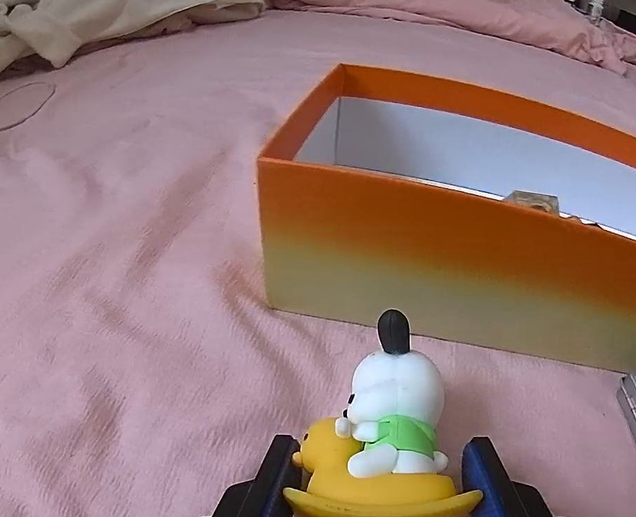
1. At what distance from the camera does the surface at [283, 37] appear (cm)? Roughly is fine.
Measured from the camera, the surface at [283, 37] is 61 cm away.
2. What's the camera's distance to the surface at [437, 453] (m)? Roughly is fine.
In camera coordinates, the surface at [437, 453] has a depth of 0.09 m.
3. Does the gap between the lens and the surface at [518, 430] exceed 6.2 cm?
yes
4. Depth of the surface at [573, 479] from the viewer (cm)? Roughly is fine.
The distance between the lens and the surface at [573, 479] is 11 cm.
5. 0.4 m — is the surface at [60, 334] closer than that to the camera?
yes
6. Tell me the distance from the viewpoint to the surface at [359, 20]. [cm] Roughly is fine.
The distance from the camera to the surface at [359, 20] is 79 cm.
